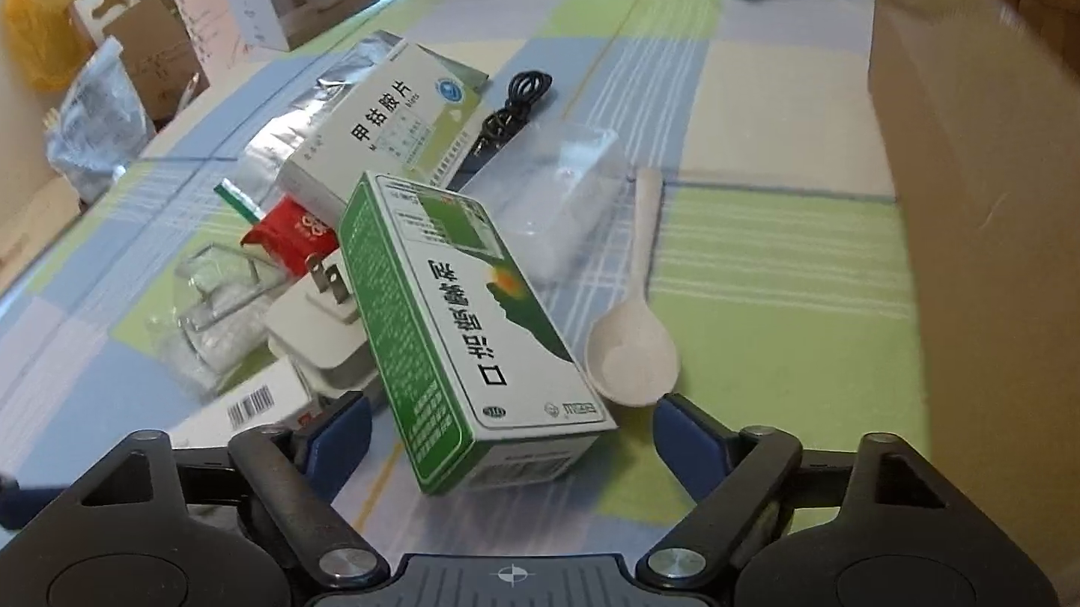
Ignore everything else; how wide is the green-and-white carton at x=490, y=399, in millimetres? 54 mm.
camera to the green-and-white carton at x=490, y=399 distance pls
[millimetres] 144 mm.
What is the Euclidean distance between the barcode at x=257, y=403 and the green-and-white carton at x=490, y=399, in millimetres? 86 mm.
